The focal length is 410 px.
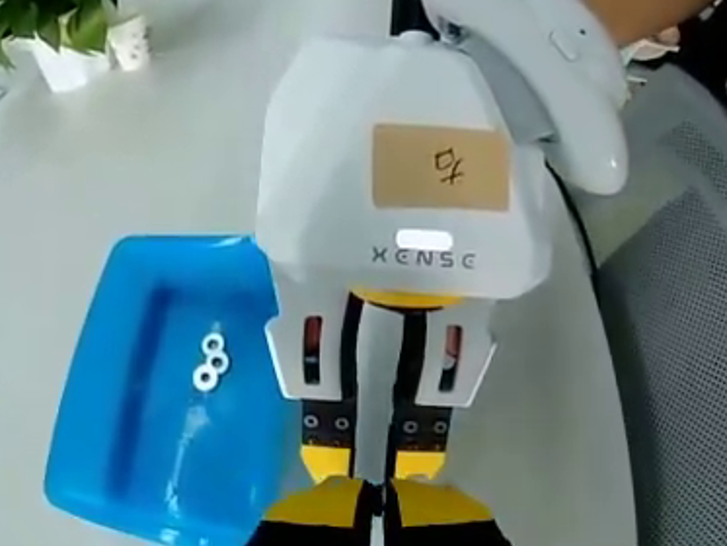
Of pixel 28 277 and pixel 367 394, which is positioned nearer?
pixel 367 394

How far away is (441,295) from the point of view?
0.08 metres

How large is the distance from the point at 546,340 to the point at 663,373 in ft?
0.32

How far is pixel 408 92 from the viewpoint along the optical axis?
0.07 m

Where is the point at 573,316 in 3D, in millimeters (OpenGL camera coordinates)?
(150, -30, -265)

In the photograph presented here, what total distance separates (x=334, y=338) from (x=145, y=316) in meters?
0.17

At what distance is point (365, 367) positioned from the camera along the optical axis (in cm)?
24.2

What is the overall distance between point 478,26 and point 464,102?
18 mm

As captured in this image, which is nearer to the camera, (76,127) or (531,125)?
(531,125)

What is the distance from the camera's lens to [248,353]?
240 mm

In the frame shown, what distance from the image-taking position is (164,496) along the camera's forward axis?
0.19m

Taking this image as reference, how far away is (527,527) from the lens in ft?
0.61

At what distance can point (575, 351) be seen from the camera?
0.25 meters

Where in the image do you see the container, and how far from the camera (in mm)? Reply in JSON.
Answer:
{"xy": [133, 431], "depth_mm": 208}

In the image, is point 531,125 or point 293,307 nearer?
point 531,125

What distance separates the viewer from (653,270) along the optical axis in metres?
0.27

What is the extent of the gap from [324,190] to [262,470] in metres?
0.18

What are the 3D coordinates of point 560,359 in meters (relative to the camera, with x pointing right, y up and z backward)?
(0.130, -0.056, -0.246)
